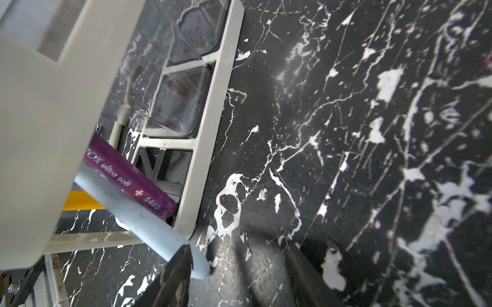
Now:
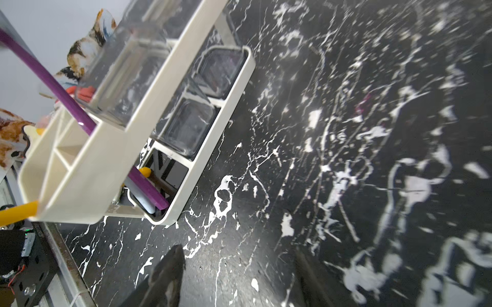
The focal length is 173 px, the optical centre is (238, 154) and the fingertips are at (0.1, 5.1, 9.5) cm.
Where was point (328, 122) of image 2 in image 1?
[419, 90]
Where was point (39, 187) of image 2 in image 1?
out of view
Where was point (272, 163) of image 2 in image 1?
[308, 159]
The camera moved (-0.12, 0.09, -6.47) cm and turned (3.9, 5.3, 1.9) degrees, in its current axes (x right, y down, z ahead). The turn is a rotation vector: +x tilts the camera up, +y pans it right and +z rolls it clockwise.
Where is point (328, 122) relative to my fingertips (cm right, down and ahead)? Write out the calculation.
Match in image 1: (419, 90)
Lens distortion: small
Without the rotation = (419, 90) rotated by (-3.9, -5.3, -1.9) degrees = (383, 103)
Parallax in x = 383 − 328 = 55 px
Pixels from centre = 383 − 238 = 145 px
Depth = (focal length × move right − pixels from centre × move ahead) ÷ parallax = (173 × (-0.12) − 145 × (-6.47)) ÷ 55 = (-20.76 − (-938.15)) ÷ 55 = 917.39 ÷ 55 = 16.7 cm
Right of the camera ≈ 8.8 cm
Down from the camera ≈ -2.9 cm
From the fingertips = (right, down, depth) − fingertips = (8.8, -2.9, 16.7) − (0.1, 5.1, 9.5) = (8.7, -8.0, 7.2) cm
Between the fingers? no
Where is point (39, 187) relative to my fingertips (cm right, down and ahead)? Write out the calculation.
Match in image 1: out of view, so can't triangulate
Depth by eye ≈ 13.6 cm
Right of the camera ≈ -15.7 cm
Down from the camera ≈ 2.4 cm
From the fingertips = (right, down, depth) − fingertips = (-15.7, 2.4, 13.6) − (0.1, 5.1, 9.5) = (-15.8, -2.7, 4.1) cm
Between the fingers? no
